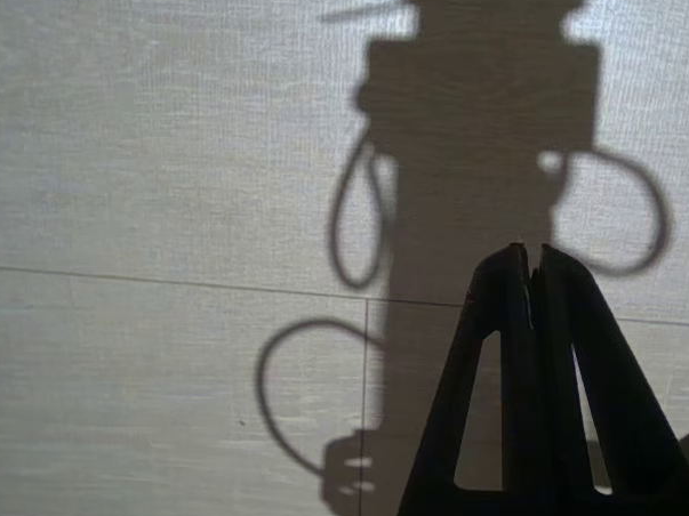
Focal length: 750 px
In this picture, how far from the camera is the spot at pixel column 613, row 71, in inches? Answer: 15.8 in
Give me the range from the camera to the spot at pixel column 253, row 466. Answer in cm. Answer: 52.3 cm
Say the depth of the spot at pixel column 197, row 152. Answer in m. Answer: 0.455 m
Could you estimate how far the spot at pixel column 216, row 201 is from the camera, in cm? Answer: 46.2 cm
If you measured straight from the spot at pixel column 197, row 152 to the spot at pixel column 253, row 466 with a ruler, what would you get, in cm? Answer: 21.7 cm
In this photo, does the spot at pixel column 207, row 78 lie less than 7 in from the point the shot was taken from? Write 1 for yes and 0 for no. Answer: 0
